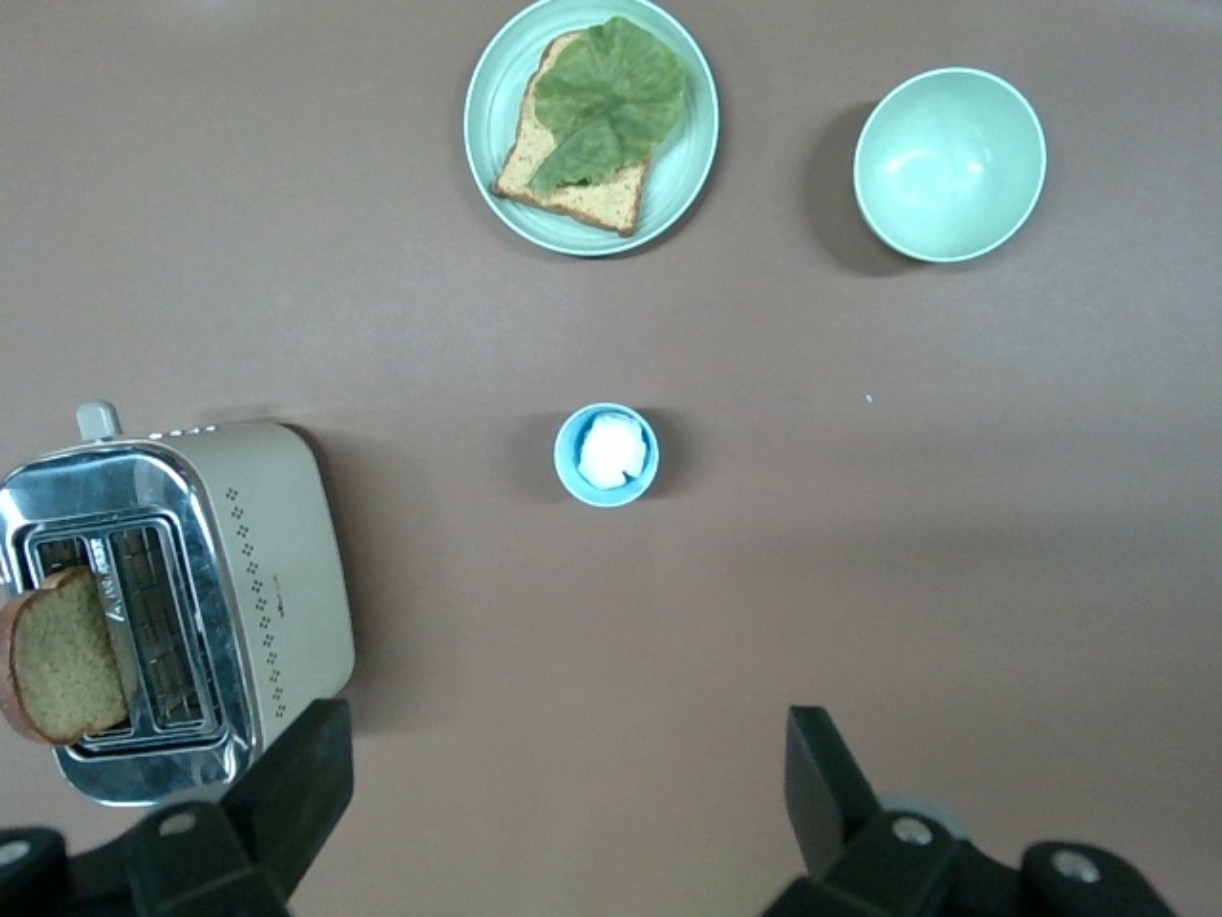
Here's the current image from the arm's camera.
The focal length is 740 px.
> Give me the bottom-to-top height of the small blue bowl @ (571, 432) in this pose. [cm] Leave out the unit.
4.9
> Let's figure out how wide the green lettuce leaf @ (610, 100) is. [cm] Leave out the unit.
9.8
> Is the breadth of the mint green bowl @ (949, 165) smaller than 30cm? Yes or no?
yes
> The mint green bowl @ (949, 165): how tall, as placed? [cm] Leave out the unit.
4.1
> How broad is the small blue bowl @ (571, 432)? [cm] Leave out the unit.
8.3
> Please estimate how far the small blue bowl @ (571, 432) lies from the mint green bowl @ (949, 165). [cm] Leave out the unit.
36.1
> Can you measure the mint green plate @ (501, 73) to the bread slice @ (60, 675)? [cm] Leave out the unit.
52.8
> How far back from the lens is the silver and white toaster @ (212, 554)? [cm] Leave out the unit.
48.7
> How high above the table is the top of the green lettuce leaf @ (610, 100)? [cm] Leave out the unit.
4.0
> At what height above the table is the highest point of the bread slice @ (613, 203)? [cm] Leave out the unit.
2.8
